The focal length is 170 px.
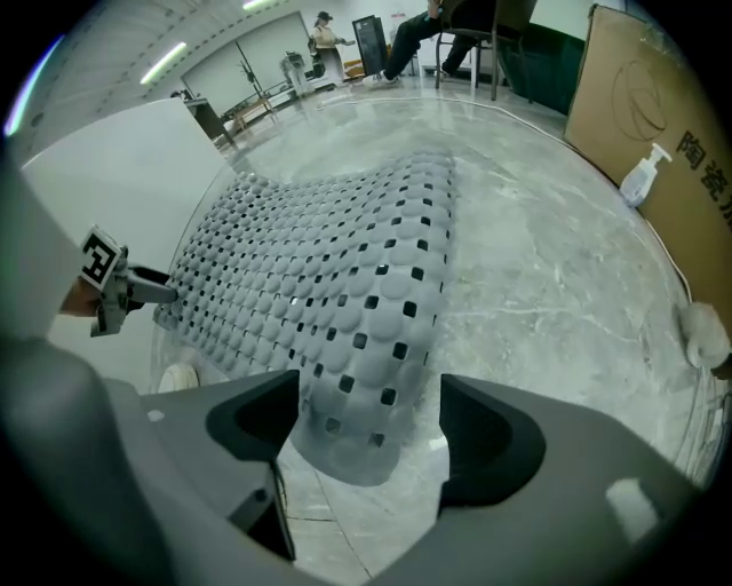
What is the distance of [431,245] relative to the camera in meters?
0.13

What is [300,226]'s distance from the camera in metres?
0.24

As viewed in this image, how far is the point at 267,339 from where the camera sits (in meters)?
0.17

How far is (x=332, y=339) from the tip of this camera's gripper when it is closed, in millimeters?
31

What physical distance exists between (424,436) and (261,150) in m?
1.05

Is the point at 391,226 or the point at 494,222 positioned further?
the point at 494,222

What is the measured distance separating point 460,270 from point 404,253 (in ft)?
0.24

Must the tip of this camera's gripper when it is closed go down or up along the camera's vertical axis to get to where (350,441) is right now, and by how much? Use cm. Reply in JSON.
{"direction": "down", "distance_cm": 4.2}

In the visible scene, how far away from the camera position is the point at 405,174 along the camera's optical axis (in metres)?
0.19

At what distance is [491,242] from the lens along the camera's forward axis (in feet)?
0.54

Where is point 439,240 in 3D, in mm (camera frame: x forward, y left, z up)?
(135, -59, 39)

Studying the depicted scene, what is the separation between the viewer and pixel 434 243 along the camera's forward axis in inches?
5.19

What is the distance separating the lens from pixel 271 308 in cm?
18.4

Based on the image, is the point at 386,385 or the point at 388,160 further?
the point at 388,160

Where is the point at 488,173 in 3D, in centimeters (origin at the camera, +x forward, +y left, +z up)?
(21.5, -19.5, 18.6)

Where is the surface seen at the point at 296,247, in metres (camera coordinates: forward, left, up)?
(0.217, 0.098, 0.053)

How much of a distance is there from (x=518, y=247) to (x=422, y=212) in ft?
0.40

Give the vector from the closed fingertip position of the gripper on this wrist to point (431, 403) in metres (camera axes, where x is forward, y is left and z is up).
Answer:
(0.011, -0.057, -0.041)

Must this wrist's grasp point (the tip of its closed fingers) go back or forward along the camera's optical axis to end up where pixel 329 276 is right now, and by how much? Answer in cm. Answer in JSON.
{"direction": "forward", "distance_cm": 6.2}

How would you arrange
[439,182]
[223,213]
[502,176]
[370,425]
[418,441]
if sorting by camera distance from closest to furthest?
1. [370,425]
2. [418,441]
3. [439,182]
4. [502,176]
5. [223,213]

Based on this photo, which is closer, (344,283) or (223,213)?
(344,283)

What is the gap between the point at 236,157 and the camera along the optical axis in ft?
2.45

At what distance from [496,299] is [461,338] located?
53 mm

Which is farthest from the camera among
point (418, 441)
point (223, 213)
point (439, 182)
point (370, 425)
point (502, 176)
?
point (223, 213)

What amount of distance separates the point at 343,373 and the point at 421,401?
72 millimetres

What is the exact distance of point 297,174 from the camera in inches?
13.17

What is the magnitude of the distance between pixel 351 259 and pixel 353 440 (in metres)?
0.14
